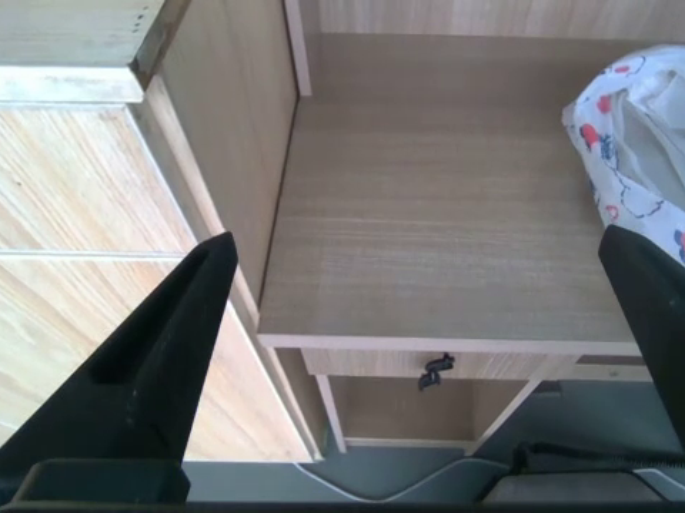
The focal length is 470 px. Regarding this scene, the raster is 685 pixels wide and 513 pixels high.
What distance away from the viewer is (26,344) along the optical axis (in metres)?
0.453

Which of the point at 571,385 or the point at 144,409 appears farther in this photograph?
the point at 571,385

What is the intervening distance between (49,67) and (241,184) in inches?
6.90

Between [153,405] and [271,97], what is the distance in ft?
1.379

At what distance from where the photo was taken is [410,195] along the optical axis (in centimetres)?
49.4

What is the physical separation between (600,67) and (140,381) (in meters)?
0.712

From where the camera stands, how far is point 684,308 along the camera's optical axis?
0.091 m

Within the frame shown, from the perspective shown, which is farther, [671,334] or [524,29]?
[524,29]

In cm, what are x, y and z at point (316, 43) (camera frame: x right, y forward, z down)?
(-3.3, 60.4, -27.2)

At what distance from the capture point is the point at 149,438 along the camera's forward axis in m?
0.084

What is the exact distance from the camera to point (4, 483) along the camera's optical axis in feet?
0.227

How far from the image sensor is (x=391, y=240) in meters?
0.463

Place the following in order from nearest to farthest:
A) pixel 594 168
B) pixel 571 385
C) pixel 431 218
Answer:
1. pixel 594 168
2. pixel 431 218
3. pixel 571 385

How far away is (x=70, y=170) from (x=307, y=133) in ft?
1.070

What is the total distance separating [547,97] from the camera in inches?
22.86

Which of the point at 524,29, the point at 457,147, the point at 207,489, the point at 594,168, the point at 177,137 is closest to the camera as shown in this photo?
the point at 177,137

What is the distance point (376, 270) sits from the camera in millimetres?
444

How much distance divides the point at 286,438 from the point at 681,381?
0.724 meters

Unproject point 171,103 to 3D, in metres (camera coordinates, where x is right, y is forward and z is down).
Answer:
(-0.085, 0.243, -0.077)

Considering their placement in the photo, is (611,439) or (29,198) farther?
(611,439)

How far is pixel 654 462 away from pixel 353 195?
0.970 metres

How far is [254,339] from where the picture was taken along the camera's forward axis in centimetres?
44.2

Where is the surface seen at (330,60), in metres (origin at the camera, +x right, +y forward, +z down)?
(-0.015, 0.633, -0.262)
